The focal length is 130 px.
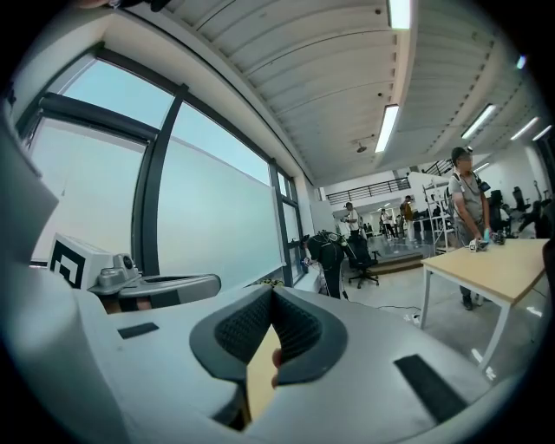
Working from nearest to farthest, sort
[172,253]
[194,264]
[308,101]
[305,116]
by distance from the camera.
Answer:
1. [172,253]
2. [194,264]
3. [308,101]
4. [305,116]

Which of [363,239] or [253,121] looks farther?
[363,239]

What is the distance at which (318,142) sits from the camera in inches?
88.47

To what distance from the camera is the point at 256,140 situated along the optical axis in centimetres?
173.3

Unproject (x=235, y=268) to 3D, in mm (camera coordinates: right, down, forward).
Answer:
(-356, 431, 1132)

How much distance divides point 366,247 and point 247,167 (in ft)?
9.590

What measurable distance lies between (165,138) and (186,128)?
40.3cm

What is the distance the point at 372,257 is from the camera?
2545 millimetres

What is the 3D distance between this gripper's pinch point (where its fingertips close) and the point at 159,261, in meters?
0.858

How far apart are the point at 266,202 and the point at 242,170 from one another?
0.558m

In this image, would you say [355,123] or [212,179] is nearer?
[212,179]

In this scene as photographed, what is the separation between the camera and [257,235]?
5.044ft

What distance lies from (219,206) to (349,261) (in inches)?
102.28

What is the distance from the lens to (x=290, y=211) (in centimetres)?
257.8

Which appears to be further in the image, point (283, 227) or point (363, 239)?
point (363, 239)

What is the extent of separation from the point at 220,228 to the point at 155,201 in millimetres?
578

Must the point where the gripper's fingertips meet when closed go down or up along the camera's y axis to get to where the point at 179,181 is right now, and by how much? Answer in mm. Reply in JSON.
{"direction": "up", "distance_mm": 338}

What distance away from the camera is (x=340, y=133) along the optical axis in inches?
77.60

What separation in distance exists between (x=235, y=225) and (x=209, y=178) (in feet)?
1.646

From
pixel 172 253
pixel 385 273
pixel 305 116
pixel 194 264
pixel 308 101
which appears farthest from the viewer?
pixel 385 273

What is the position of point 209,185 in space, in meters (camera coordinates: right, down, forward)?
(-0.560, -0.311, 1.043)

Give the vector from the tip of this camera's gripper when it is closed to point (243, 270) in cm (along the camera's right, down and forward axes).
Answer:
(-29.6, 43.1, 110.4)

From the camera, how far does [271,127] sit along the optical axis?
63.45 inches

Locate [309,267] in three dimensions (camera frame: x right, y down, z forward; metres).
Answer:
(0.730, 0.978, 2.634)

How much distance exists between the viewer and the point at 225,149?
52.09 inches

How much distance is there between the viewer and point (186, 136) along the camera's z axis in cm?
89.1

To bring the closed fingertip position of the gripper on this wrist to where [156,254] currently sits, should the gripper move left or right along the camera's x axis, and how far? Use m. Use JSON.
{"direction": "left", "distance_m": 0.586}
